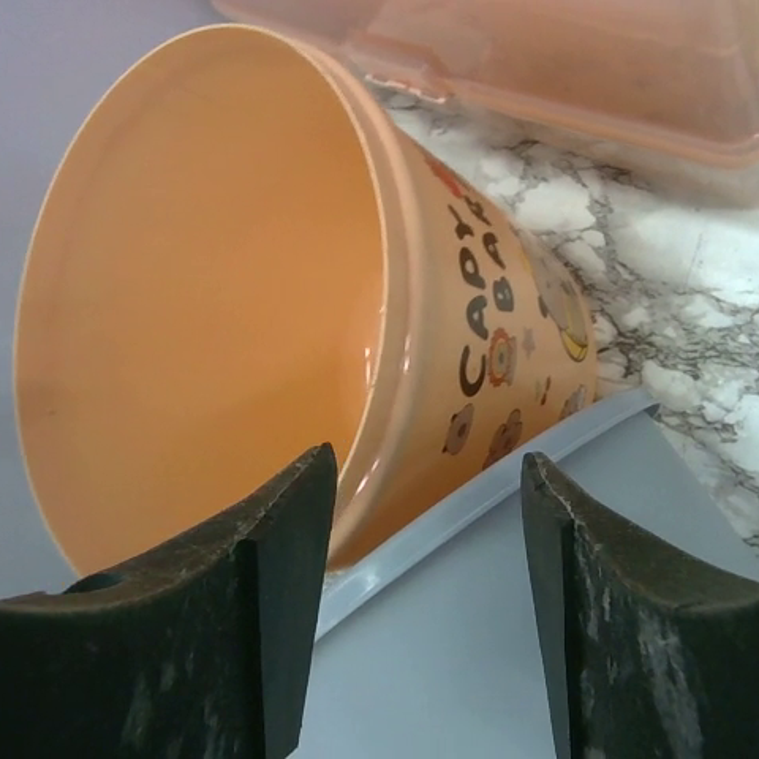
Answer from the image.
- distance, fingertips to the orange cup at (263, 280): 26.2 centimeters
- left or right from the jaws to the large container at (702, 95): Right
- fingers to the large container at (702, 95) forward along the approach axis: 15.9 centimeters
